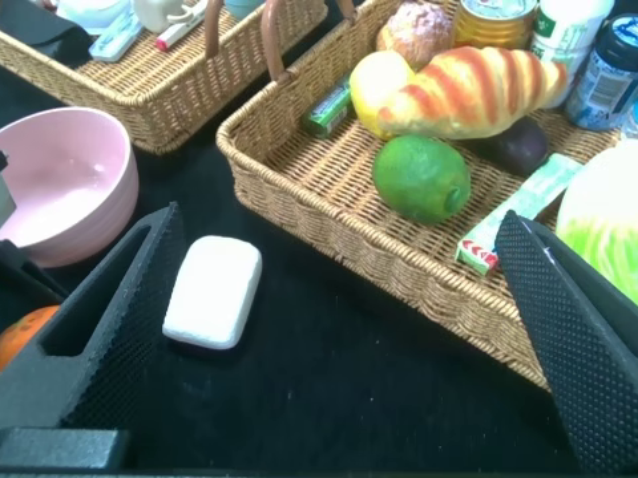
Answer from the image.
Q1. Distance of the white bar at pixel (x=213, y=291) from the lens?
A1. about 32.2 centimetres

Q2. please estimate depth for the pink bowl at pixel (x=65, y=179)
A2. about 39.6 centimetres

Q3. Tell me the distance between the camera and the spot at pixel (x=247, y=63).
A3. about 46.7 centimetres

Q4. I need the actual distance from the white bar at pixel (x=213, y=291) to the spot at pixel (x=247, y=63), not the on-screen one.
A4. about 27.1 centimetres

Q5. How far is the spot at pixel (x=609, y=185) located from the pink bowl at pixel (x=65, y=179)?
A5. about 44.1 centimetres

